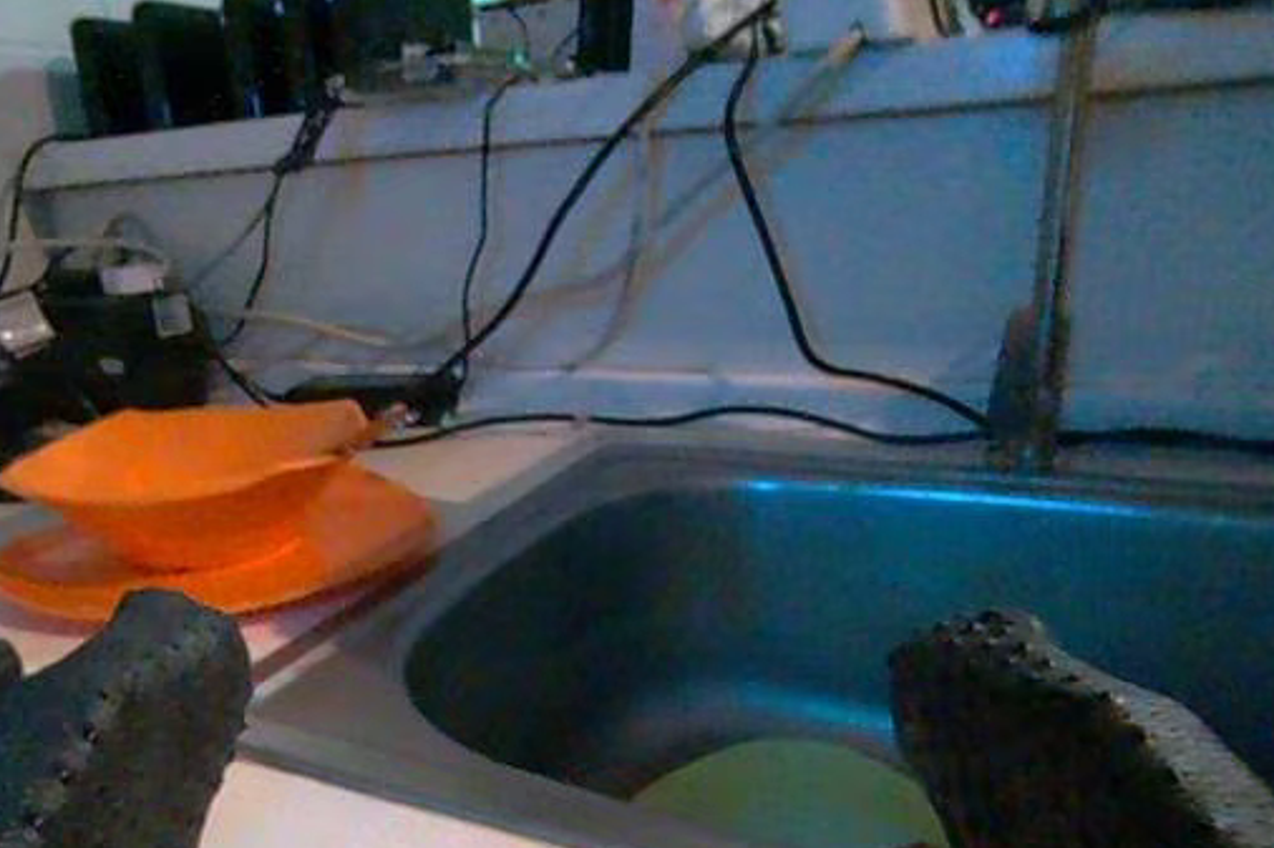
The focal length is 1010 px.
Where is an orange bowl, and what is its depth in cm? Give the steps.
Location: (180, 517)
Endpoints: (22, 496), (326, 482)
Span in pixels = √((326 − 22)² + (496 − 482)²) = 304 px
Real span ≈ 14.5 cm
Depth = focal length × real span / span in pixels = 1010 × 14.5 / 304 = 48.2 cm
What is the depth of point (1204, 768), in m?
0.069
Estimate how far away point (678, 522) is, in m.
0.621
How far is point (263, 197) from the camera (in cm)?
84.3
